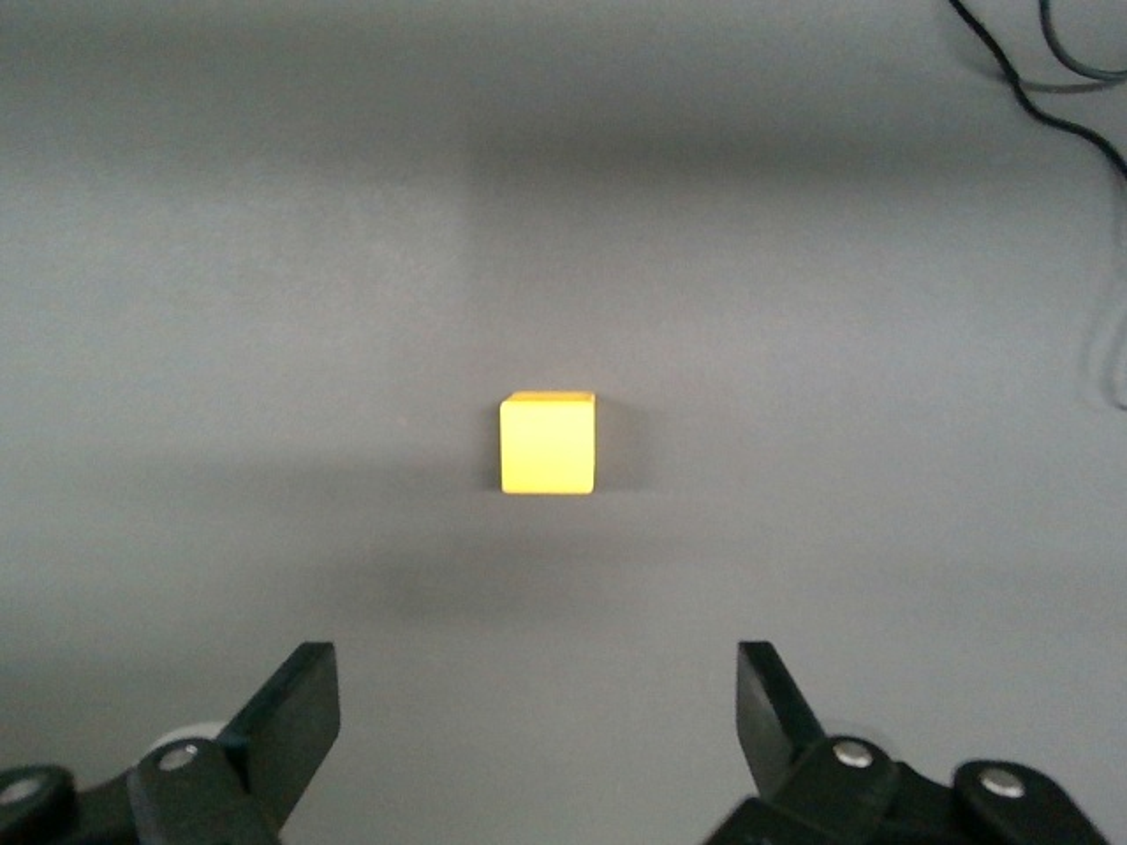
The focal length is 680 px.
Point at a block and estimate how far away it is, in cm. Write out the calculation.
Pixel: (546, 423)
Edge pixels: (500, 442), (594, 442)
Span in pixels = 594 - 500 = 94 px
True span ≈ 4.9 cm
Depth = focal length · true span / span in pixels = 680 · 4.9 / 94 = 35.4 cm
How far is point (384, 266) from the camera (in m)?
0.41
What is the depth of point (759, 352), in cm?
40.4
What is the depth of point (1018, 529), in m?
0.41
